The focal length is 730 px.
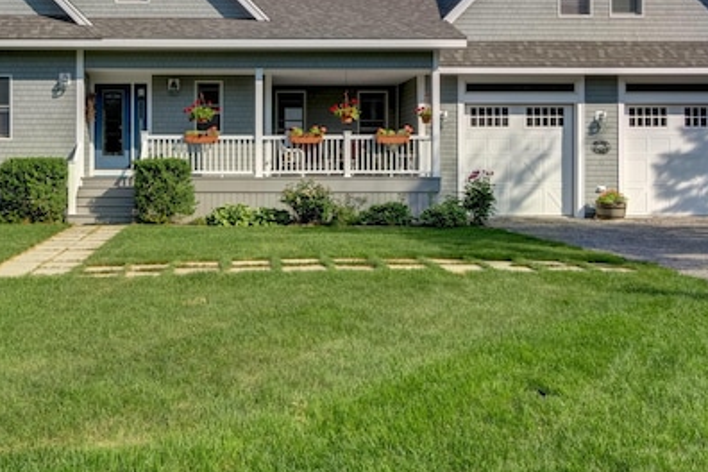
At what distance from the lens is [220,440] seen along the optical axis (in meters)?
2.93

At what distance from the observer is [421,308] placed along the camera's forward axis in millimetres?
5629

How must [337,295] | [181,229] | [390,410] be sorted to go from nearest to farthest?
[390,410] < [337,295] < [181,229]

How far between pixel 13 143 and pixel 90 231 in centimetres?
355

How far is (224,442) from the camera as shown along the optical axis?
2.91 m

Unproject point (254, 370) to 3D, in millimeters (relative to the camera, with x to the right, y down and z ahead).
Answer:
(-537, 724, 3930)

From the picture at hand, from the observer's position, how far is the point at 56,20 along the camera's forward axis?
44.9 ft

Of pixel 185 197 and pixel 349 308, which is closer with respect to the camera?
pixel 349 308

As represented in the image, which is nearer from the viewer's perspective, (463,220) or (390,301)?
(390,301)

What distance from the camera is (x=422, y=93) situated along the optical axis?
15.2 meters

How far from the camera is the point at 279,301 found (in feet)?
18.8

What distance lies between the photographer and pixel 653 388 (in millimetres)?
3763

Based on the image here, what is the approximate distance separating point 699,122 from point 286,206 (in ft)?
29.7

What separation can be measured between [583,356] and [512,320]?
974 millimetres

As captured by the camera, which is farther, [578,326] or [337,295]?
[337,295]

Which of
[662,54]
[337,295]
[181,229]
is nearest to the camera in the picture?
[337,295]

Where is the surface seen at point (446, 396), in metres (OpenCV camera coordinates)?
(0.43, 0.75, 3.55)

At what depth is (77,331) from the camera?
15.6ft

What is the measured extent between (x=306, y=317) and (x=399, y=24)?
11071 mm

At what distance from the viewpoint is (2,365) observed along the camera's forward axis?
12.9 feet

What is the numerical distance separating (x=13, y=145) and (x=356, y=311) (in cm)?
1074

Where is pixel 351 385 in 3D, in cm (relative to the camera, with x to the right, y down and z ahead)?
(-2, 74, 371)

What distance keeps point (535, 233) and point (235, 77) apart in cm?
716
